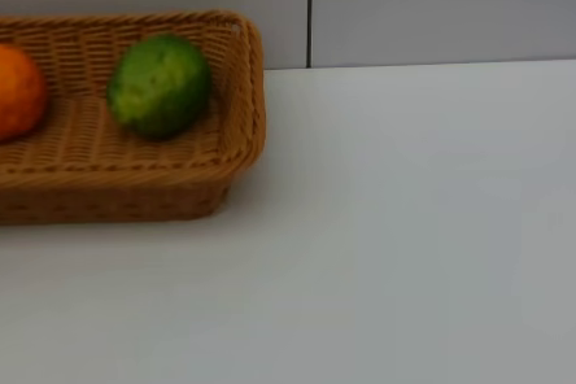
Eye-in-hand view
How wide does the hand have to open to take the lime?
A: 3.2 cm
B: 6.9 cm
B
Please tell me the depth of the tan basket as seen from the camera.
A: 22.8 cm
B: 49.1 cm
B
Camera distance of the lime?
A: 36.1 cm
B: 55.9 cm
B
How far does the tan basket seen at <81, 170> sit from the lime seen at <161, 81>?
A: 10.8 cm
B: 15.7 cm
A
